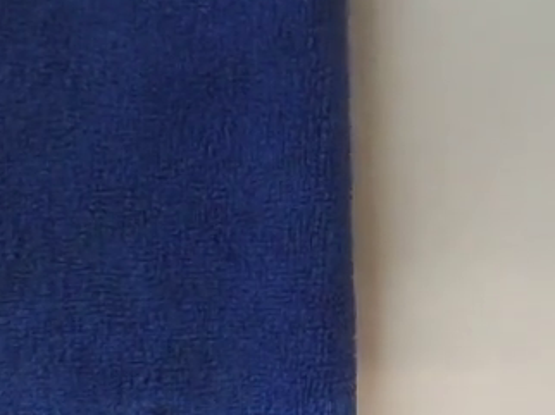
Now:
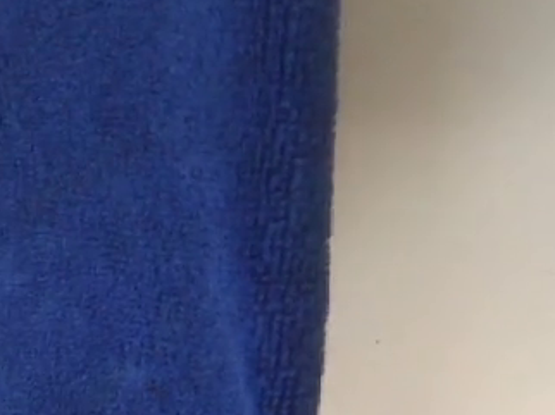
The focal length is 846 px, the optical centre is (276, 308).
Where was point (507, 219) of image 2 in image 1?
out of view
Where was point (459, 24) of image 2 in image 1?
out of view
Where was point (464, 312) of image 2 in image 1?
out of view
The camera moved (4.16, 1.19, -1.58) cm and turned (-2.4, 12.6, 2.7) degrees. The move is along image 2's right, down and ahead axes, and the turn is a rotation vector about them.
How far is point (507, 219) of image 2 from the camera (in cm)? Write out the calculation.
Same point in image 1: out of view, so can't triangulate
Depth ≈ 22.7 cm
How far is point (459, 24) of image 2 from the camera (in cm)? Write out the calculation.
Same point in image 1: out of view, so can't triangulate
Depth ≈ 21.4 cm
